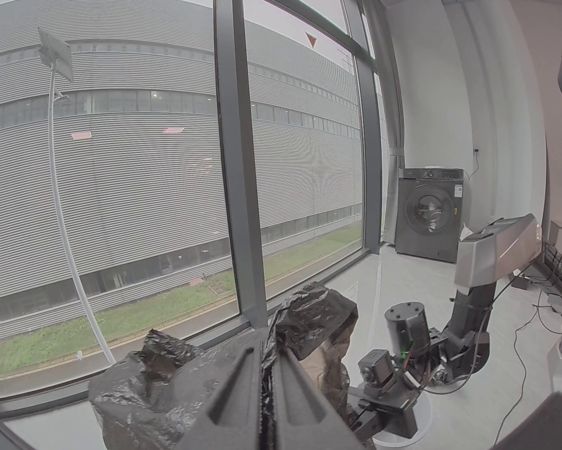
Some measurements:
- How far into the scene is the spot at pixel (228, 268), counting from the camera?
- Around 1048 mm.
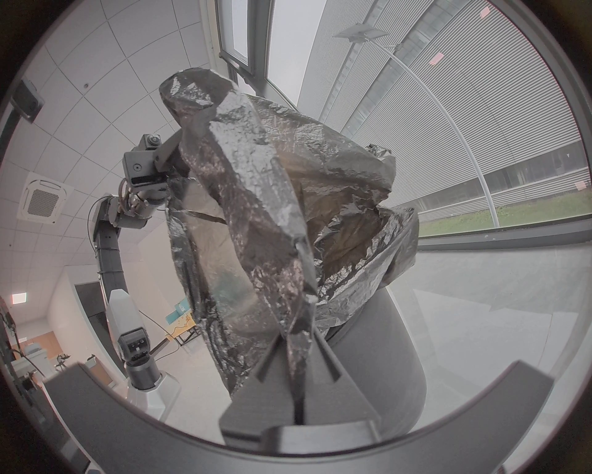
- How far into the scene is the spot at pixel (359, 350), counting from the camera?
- Around 147 mm.
